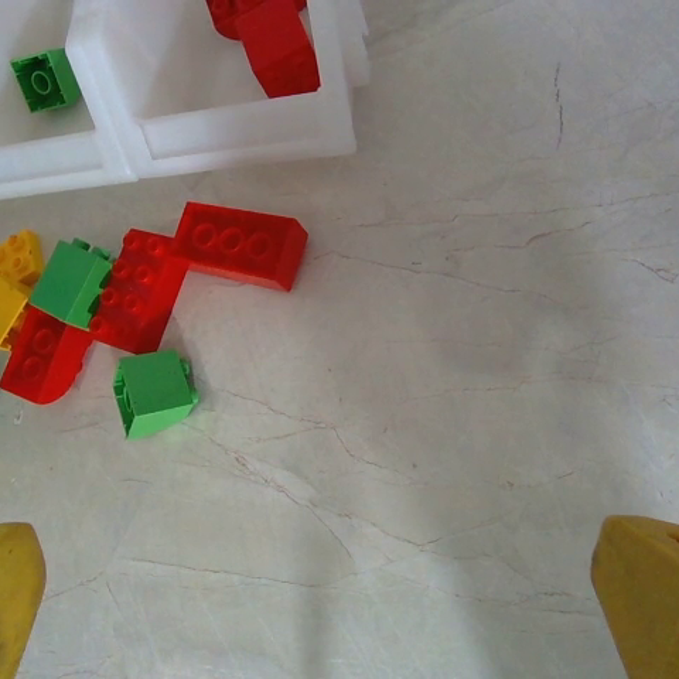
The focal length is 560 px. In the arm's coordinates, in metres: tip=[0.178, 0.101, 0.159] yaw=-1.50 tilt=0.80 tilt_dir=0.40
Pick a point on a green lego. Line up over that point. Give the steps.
Green lego: at (154, 392)
Where the gripper would land: (430, 522)
Error right in the picture ≈ -0.122 m
Error up in the picture ≈ 0.059 m
Picture right, in the arm's axes = (cos(yaw), sin(yaw)) = (cos(-1.50), sin(-1.50)) = (0.071, -0.997)
Picture up, in the arm's axes = (-sin(yaw), cos(yaw)) = (0.997, 0.071)
Move = error right × picture right + error up × picture up = -0.122 × (0.071, -0.997) + 0.059 × (0.997, 0.071) = (0.050, 0.126) m
Goal = tip + move = (0.178, 0.101) + (0.050, 0.126) = (0.228, 0.227) m
Length of the move = √(0.050² + 0.126²) = 0.136 m
Lined up to begin with (within 0.02 m)? 0.136 ≥ 0.02, so no
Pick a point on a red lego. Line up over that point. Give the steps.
Red lego: at (234, 244)
Where the gripper would land: (430, 522)
Error right in the picture ≈ -0.084 m
Error up in the picture ≈ 0.131 m
Picture right, in the arm's axes = (cos(yaw), sin(yaw)) = (cos(-1.50), sin(-1.50)) = (0.071, -0.997)
Picture up, in the arm's axes = (-sin(yaw), cos(yaw)) = (0.997, 0.071)
Move = error right × picture right + error up × picture up = -0.084 × (0.071, -0.997) + 0.131 × (0.997, 0.071) = (0.125, 0.093) m
Goal = tip + move = (0.178, 0.101) + (0.125, 0.093) = (0.303, 0.194) m
Length of the move = √(0.125² + 0.093²) = 0.156 m
Lined up to begin with (within 0.02 m)? 0.156 ≥ 0.02, so no
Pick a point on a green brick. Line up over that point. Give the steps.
Green brick: at (77, 272)
Where the gripper would land: (430, 522)
Error right in the picture ≈ -0.170 m
Error up in the picture ≈ 0.124 m
Picture right, in the arm's axes = (cos(yaw), sin(yaw)) = (cos(-1.50), sin(-1.50)) = (0.071, -0.997)
Picture up, in the arm's axes = (-sin(yaw), cos(yaw)) = (0.997, 0.071)
Move = error right × picture right + error up × picture up = -0.170 × (0.071, -0.997) + 0.124 × (0.997, 0.071) = (0.112, 0.178) m
Goal = tip + move = (0.178, 0.101) + (0.112, 0.178) = (0.290, 0.279) m
Length of the move = √(0.112² + 0.178²) = 0.210 m
Lined up to begin with (within 0.02 m)? 0.210 ≥ 0.02, so no
